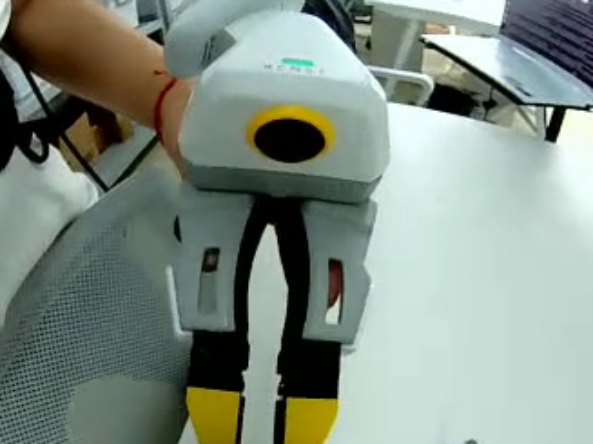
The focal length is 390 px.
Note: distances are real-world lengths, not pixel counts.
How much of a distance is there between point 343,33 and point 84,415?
1282 millimetres

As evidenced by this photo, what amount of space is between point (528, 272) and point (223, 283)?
1.351ft

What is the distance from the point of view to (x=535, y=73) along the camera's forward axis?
0.675m

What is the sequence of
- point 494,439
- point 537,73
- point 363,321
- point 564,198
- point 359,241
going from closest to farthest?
point 359,241, point 494,439, point 363,321, point 564,198, point 537,73

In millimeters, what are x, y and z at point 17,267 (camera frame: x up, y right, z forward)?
(-22, -180, 201)

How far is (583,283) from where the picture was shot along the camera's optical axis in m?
0.398

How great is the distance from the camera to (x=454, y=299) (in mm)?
381

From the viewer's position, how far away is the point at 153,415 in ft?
0.964

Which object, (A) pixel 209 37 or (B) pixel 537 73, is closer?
(A) pixel 209 37

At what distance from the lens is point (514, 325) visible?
0.356m

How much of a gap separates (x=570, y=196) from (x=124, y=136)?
1831 mm

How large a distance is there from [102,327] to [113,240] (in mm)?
75

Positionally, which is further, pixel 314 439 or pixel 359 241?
pixel 359 241

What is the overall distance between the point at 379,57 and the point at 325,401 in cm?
236.1

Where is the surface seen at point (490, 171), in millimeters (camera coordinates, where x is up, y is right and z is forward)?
(92, 310, 559)

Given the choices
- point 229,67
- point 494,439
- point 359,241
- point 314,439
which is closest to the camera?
point 229,67

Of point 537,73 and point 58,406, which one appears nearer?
point 58,406

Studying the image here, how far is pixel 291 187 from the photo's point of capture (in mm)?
149

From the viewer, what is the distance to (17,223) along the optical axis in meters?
0.198

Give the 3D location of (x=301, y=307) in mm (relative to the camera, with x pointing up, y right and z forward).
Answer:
(-33, 2, 147)

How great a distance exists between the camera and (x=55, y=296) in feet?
0.822

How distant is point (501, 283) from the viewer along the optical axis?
39.7 centimetres

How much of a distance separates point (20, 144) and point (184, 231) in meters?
0.159
